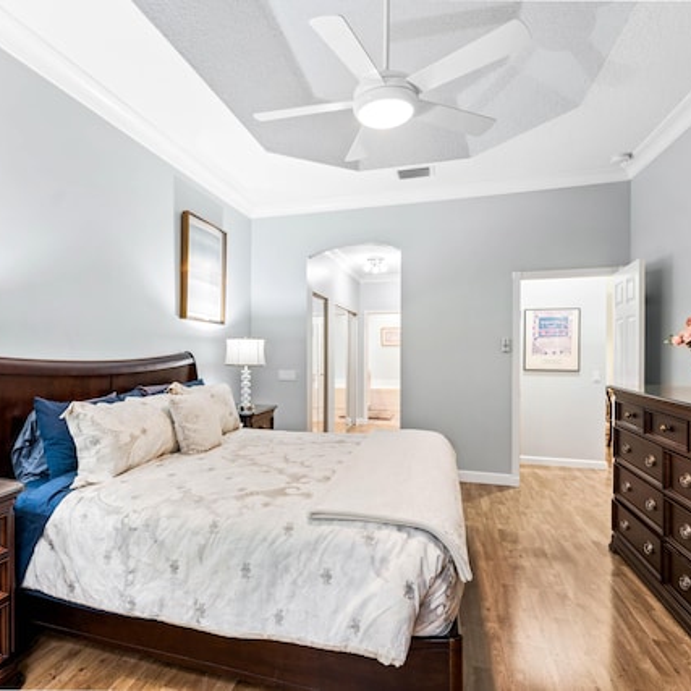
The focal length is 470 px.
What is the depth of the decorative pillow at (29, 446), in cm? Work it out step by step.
Endpoints: (29, 412), (42, 476)
True size ≈ 31.7 cm
Size in the image = √((42 − 29)² + (476 − 412)²) = 65 px
Depth = focal length × true size / size in the image = 470 × 31.7 / 65 = 229.2 cm
